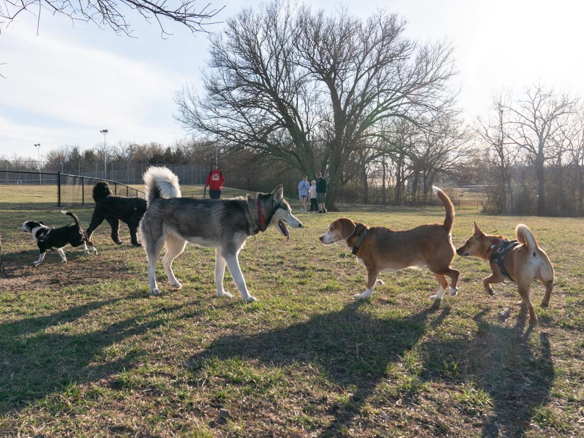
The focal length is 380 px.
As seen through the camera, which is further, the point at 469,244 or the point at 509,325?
the point at 469,244

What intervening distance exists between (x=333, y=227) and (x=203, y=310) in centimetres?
224

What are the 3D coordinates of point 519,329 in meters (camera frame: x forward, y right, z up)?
(4.46, 2.58, -1.26)

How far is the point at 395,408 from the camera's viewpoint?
9.58 ft

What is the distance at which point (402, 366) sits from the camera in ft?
11.7

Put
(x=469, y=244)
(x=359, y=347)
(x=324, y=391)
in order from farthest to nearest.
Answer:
(x=469, y=244)
(x=359, y=347)
(x=324, y=391)

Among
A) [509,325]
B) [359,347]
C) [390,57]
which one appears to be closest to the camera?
[359,347]

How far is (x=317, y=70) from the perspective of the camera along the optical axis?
26.7 m

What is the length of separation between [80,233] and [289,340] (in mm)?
5700

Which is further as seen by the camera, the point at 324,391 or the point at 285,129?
the point at 285,129

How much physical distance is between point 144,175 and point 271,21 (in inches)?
950

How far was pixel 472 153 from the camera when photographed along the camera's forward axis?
38.1 meters

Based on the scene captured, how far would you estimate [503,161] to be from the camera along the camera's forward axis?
1492 inches

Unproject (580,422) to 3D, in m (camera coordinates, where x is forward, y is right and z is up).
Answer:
(2.81, 2.06, -1.46)

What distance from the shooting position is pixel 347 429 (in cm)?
264

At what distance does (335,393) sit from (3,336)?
340cm

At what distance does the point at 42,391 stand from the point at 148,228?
3130 mm

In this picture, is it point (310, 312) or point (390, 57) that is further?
point (390, 57)

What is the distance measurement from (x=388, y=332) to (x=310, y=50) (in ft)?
83.6

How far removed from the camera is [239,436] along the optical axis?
2.52 meters

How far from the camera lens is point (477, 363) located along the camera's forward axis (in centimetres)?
364

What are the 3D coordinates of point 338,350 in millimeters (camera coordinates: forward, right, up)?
(3832, 457, -1313)

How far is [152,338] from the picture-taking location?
157 inches
